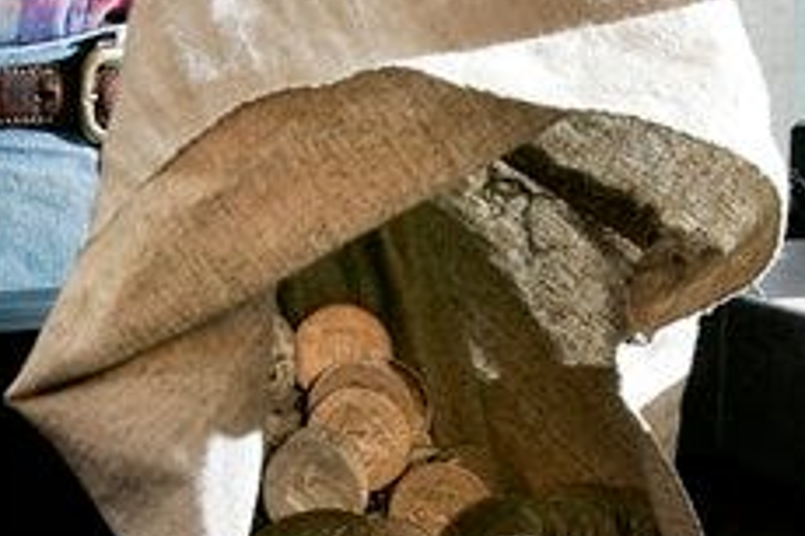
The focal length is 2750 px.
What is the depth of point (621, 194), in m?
1.01
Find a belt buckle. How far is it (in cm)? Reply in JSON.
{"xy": [89, 85], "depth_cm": 126.1}
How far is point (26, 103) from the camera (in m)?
1.25
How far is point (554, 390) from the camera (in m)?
1.09
